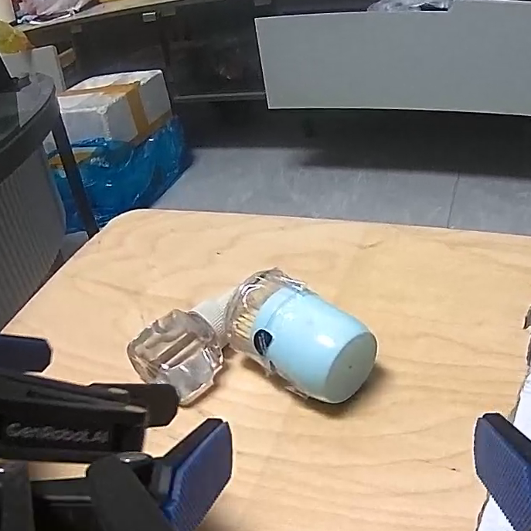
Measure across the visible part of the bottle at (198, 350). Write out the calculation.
Physical span ≈ 4.4 cm
Endpoints: (173, 311), (215, 377)
Apparent span = √((215 − 173)² + (377 − 311)²) = 78 px
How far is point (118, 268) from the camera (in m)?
0.406
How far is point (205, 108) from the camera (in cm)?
159.5
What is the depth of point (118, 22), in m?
1.259
